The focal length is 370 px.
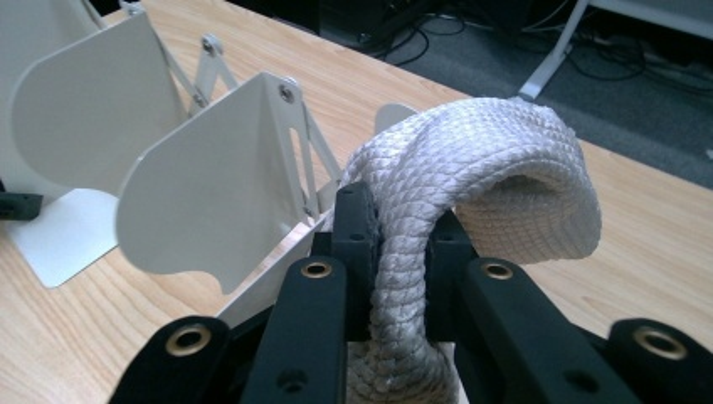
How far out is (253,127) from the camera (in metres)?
0.193

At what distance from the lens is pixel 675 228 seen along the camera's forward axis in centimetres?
30.7

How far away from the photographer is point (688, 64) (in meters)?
1.516

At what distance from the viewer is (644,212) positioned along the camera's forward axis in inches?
12.47

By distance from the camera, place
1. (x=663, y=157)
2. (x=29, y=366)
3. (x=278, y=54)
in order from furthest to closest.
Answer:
(x=663, y=157), (x=278, y=54), (x=29, y=366)

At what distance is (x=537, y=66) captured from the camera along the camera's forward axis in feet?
5.053

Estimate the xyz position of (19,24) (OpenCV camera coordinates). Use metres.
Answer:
(-0.216, -0.114, 0.234)

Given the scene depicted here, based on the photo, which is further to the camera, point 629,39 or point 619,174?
point 629,39

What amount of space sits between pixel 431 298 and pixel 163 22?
587 mm

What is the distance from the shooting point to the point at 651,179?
0.340m

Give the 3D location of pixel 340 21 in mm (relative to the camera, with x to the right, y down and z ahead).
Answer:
(-65, -774, 1560)

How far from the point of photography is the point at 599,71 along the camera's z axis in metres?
1.520

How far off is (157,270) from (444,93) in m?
0.346

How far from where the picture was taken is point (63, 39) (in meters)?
0.251

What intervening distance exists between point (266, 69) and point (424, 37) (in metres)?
1.430

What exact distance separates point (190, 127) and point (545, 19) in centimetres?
181.2

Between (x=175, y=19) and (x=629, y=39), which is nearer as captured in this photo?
(x=175, y=19)

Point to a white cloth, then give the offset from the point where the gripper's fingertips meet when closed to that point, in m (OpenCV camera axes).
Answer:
(470, 169), offset (0.017, -0.014, -0.029)
